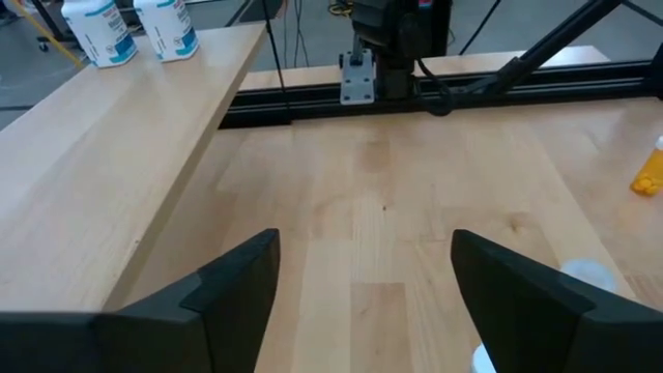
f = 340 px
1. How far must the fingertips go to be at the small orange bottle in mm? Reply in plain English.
Roughly 378 millimeters.
